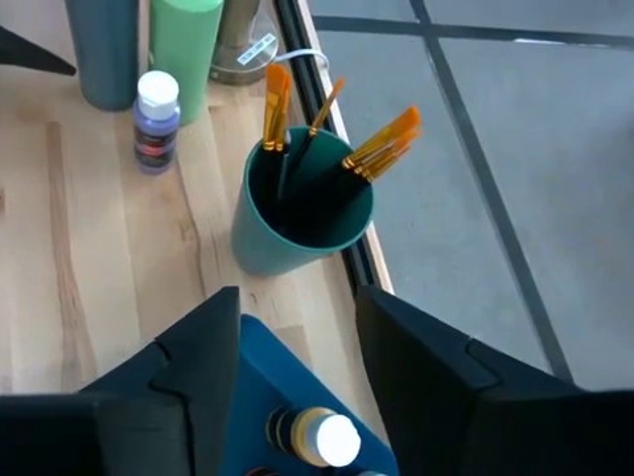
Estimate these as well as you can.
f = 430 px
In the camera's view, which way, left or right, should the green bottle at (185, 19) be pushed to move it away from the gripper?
left

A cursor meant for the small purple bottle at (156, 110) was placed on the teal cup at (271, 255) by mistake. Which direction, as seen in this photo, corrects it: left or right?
left

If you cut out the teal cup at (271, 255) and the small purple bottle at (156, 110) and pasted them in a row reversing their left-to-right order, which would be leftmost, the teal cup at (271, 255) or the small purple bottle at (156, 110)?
the teal cup

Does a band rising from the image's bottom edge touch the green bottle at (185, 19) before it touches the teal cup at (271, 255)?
no

